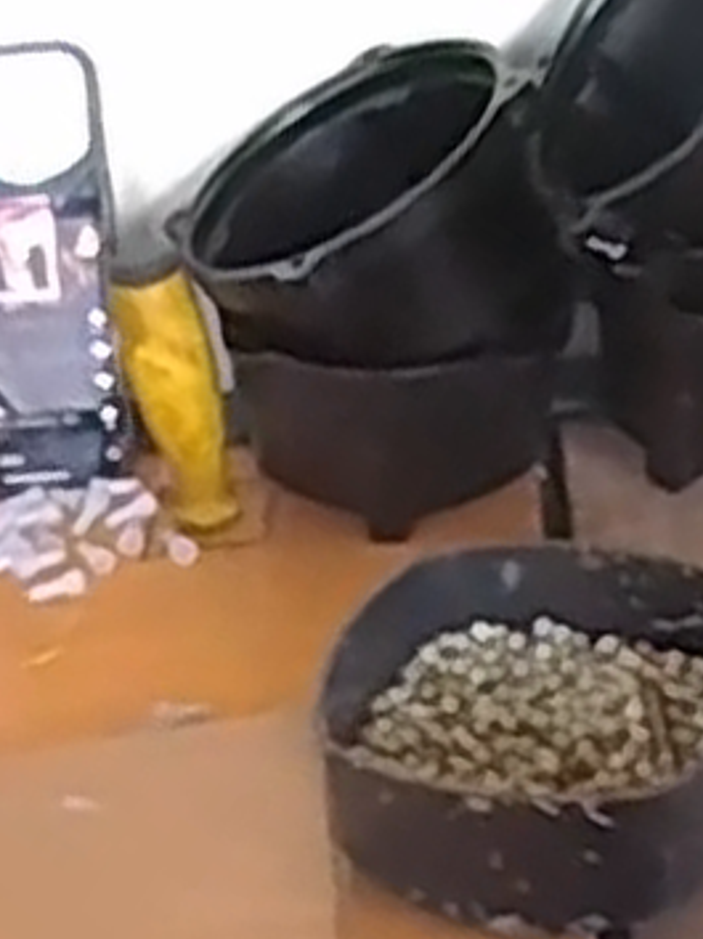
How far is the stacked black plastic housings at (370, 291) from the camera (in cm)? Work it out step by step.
Edges: (331, 77), (479, 499)
True size: about 16.0 cm
Size in the image = sqrt((479 - 331)^2 + (499 - 77)^2) = 447 px
Focal length: about 2030 px
Depth = focal length * true size / size in the image = 2030 * 16.0 / 447 = 72.7 cm
